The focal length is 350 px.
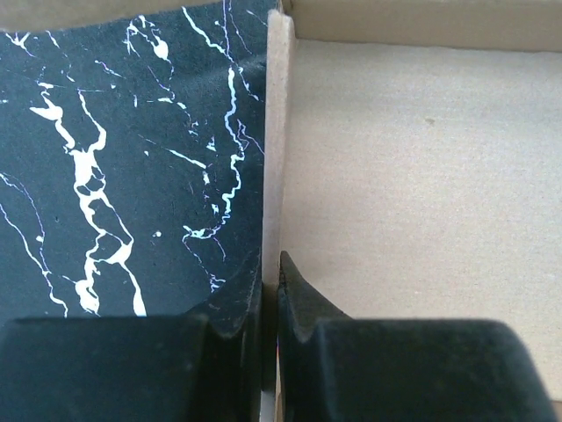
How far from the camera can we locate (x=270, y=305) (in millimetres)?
104

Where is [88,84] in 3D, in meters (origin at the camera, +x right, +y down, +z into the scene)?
(-0.078, -0.053, 0.142)

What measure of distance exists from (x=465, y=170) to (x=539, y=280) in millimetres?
66

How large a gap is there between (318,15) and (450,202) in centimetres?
9.2

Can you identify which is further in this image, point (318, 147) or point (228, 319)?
point (318, 147)

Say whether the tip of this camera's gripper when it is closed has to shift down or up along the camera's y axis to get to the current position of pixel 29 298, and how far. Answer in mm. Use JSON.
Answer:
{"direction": "down", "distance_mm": 28}

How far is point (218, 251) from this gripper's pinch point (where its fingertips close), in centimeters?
3.3

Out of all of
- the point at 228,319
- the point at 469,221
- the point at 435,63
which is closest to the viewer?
the point at 228,319

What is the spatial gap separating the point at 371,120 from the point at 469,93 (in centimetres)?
3.8

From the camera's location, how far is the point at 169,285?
178mm

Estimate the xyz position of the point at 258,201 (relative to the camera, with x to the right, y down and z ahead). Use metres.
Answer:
(-0.007, -0.005, 0.158)

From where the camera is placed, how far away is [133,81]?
14.1 centimetres

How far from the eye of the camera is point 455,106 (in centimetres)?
13.3

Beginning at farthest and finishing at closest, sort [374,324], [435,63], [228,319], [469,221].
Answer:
[469,221] > [435,63] > [228,319] > [374,324]

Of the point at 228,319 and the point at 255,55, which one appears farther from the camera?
the point at 255,55

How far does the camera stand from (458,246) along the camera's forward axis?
0.153 meters

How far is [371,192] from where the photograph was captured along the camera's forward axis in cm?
14.7

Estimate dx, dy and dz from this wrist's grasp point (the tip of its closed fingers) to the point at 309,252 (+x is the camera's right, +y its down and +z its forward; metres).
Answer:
(0.018, -0.001, 0.010)

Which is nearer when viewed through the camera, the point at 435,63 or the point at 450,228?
the point at 435,63

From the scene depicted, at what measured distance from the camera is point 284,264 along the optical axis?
121 mm

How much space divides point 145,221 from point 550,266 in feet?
0.619

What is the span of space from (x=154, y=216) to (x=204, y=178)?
0.104 feet

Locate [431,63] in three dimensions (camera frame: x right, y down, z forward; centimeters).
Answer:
(5.9, -5.6, 12.8)

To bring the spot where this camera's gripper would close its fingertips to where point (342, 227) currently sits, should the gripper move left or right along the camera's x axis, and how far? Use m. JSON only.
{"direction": "right", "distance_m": 0.032}

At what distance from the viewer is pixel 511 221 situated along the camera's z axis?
0.485ft

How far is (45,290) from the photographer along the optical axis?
18.3 centimetres

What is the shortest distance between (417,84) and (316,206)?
6.2 cm
